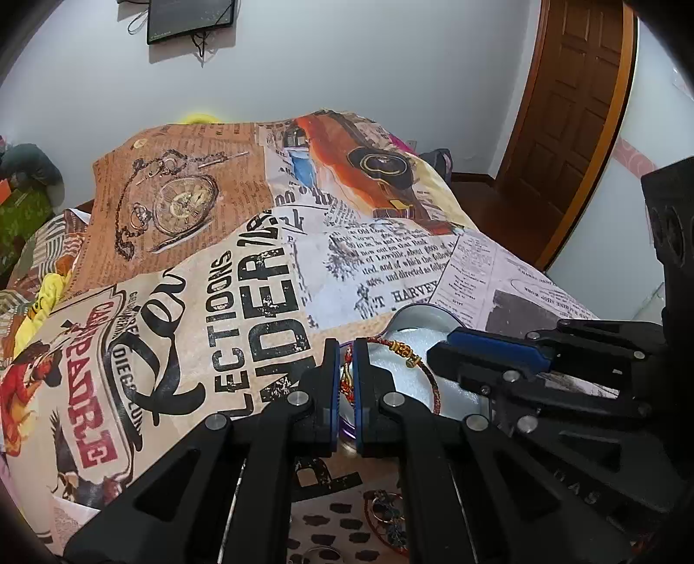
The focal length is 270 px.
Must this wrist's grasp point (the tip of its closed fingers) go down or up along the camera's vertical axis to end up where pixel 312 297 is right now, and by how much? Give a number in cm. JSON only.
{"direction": "up", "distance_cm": 2.1}

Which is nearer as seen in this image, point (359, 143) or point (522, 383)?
point (522, 383)

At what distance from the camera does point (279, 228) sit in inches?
11.06

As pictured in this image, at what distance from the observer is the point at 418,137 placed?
1.467 metres

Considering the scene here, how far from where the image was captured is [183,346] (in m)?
0.157

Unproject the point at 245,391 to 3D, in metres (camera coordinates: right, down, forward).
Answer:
(-0.063, 0.069, 0.146)

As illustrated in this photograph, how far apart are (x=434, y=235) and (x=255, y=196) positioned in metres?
0.263

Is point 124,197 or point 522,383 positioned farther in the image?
point 124,197

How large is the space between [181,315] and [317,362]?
5.06 inches

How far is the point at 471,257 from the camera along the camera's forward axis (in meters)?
0.258

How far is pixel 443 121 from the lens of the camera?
1.419 meters

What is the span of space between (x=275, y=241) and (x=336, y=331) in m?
0.101

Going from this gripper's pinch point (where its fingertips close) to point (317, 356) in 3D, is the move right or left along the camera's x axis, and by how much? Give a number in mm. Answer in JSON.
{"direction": "left", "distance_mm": 20}

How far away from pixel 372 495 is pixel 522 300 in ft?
0.668

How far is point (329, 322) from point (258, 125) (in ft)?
2.180

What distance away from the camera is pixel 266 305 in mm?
190

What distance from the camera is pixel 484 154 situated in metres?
1.727

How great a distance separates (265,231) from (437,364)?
214 mm

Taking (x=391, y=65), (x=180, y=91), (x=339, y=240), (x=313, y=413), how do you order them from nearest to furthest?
(x=313, y=413) → (x=339, y=240) → (x=180, y=91) → (x=391, y=65)

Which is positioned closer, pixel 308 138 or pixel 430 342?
pixel 430 342

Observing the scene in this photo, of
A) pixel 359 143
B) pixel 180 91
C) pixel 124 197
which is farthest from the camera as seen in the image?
pixel 180 91

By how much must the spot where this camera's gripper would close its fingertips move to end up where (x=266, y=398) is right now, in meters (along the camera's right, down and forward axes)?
(-0.049, 0.038, 0.016)

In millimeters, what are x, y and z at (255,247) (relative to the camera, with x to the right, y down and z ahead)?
(-80, -28, 223)

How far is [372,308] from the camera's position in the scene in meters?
0.204

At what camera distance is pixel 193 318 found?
6.82 inches

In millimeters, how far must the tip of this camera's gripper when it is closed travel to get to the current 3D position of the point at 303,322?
68

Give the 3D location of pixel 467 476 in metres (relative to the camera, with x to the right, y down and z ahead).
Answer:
(0.032, 0.053, 0.052)
